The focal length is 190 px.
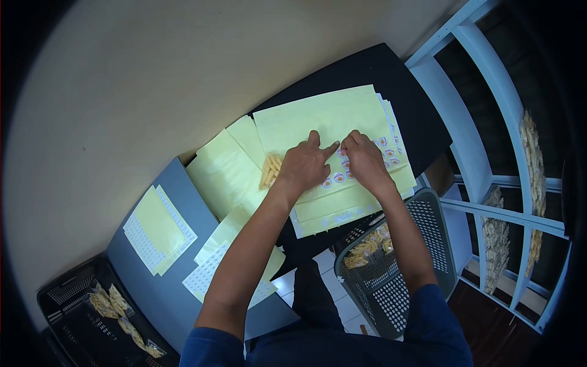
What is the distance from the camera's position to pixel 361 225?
0.57m

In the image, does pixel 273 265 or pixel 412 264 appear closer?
pixel 412 264

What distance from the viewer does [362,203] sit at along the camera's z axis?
0.42 metres

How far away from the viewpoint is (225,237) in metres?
0.38

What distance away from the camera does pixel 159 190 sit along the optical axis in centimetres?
37.5

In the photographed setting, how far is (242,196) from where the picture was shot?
1.440 feet

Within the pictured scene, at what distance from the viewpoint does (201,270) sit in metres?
0.39

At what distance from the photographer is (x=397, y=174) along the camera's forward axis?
41.4 centimetres

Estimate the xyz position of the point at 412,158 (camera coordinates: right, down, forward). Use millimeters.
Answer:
(324, -95, 416)

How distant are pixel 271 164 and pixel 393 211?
0.28 m

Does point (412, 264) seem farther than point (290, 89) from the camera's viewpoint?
No

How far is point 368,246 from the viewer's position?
2.438 ft

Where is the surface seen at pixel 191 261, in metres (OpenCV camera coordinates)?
(-0.236, 0.161, 0.390)

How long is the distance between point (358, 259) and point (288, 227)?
1.545ft

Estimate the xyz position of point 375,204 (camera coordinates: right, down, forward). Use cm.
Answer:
(20.5, 2.4, 41.8)

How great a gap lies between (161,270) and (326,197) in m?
0.48

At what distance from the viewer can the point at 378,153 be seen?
36.6cm

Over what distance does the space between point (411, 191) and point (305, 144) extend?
302 millimetres

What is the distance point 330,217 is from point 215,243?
26.9 centimetres

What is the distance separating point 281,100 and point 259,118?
70 mm
